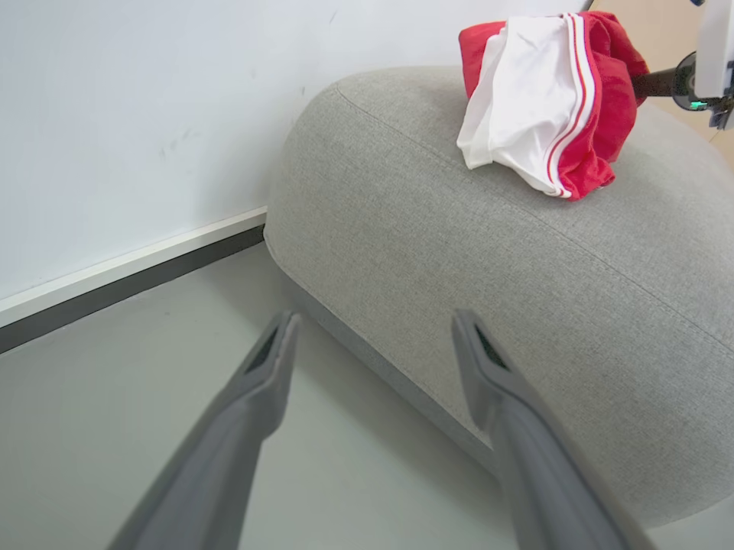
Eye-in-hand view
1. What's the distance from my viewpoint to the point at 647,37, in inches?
approx. 44.2 in
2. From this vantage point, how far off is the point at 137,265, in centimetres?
approx. 46.5 cm
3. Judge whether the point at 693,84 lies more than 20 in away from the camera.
no
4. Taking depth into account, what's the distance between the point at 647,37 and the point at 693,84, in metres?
approx. 1.147 m
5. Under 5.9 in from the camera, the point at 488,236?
no
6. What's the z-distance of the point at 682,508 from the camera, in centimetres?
approx. 29.5 cm
